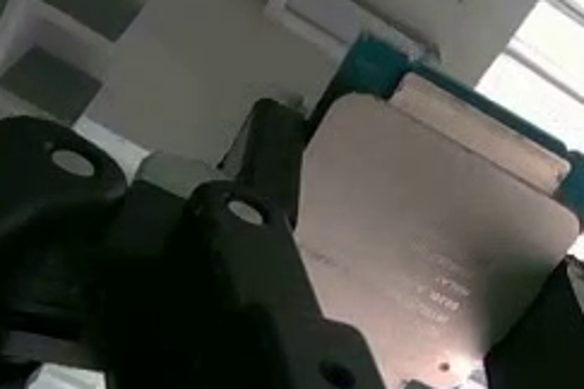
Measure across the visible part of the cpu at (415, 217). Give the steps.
Physical span ≈ 4.3 cm
Opposite edges: (308, 135), (528, 303)
Apparent span = √((528 - 308)² + (303 - 135)²) = 277 px
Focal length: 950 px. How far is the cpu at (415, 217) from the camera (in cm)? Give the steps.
Distance from the camera = focal length · physical span / apparent span = 950 · 4.3 / 277 = 14.7 cm
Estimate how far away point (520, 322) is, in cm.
14.7
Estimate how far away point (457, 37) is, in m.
0.31
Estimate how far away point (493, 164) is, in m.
0.14
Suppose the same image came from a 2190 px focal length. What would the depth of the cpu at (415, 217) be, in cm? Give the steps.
Distance from the camera = focal length · physical span / apparent span = 2190 · 4.3 / 277 = 34.0 cm
